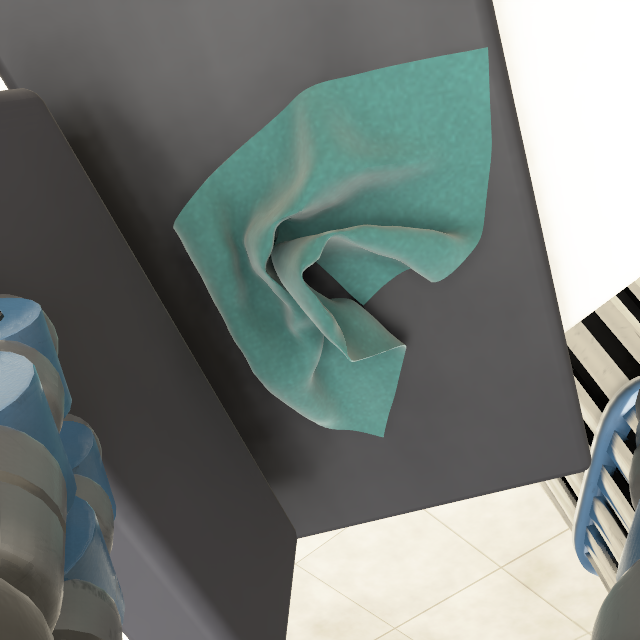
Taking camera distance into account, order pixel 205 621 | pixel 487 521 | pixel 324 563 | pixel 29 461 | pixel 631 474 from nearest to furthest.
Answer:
pixel 29 461 < pixel 631 474 < pixel 205 621 < pixel 487 521 < pixel 324 563

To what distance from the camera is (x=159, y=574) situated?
0.510 ft

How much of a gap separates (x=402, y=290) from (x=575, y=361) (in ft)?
1.77

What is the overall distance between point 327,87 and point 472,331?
12.0 cm

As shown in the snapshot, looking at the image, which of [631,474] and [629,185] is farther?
[629,185]

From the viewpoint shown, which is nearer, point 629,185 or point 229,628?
point 229,628

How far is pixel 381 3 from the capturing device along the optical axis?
0.18 meters

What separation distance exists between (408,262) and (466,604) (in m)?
1.60

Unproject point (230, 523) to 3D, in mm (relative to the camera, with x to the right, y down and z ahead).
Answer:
(-34, 76, 195)

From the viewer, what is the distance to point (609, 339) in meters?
0.63

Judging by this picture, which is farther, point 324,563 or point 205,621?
point 324,563

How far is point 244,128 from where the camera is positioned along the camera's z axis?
19.9 centimetres

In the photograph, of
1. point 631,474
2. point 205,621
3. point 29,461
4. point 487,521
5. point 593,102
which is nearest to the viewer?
point 29,461

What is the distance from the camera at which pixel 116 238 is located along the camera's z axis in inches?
7.15

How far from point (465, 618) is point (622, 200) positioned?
162.8 cm

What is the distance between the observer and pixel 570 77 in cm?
20.4

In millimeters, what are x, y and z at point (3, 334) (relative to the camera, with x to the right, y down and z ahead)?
(-53, 2, 88)

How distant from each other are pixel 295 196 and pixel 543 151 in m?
0.11

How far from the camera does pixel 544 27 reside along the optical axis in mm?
197

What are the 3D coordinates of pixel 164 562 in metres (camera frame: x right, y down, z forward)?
(-0.046, 0.072, 0.155)

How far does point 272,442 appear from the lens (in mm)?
270

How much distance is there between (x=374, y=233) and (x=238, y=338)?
7.3cm

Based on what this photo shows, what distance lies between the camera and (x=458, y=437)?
26.2 cm
